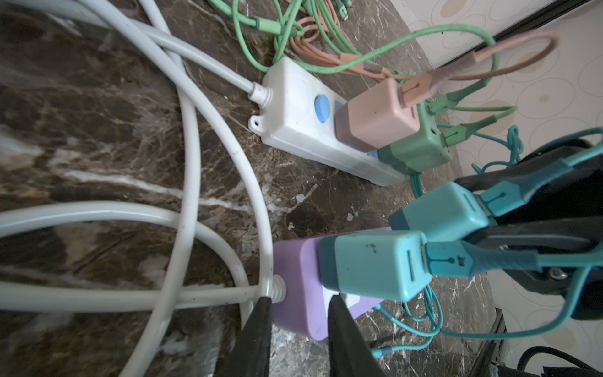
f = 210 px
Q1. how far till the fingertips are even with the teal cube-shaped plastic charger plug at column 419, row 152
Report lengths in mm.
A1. 115 millimetres

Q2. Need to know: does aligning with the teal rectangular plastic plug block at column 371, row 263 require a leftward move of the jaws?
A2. No

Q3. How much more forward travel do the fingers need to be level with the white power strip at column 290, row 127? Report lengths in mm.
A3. 73 millimetres

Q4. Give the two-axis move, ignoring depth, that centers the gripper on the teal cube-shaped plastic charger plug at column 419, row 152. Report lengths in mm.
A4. Right: 108 millimetres, then up: 31 millimetres

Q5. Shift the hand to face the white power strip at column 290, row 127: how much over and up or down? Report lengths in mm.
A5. Left: 4 millimetres, then up: 60 millimetres

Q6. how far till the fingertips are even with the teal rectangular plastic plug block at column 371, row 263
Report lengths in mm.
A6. 8 millimetres

